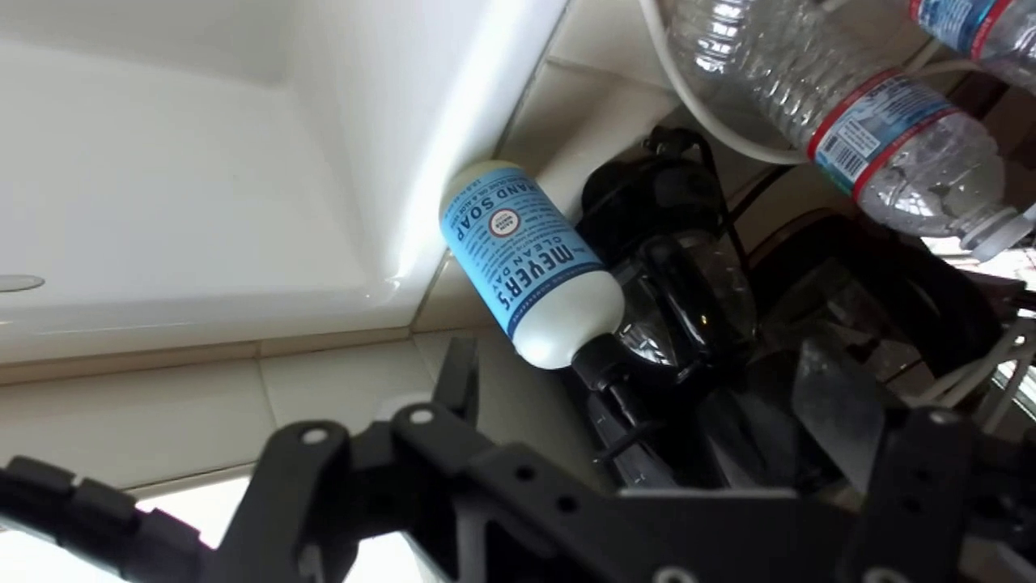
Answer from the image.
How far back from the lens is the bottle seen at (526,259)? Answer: 312 millimetres.
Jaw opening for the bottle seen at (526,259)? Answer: 64 millimetres
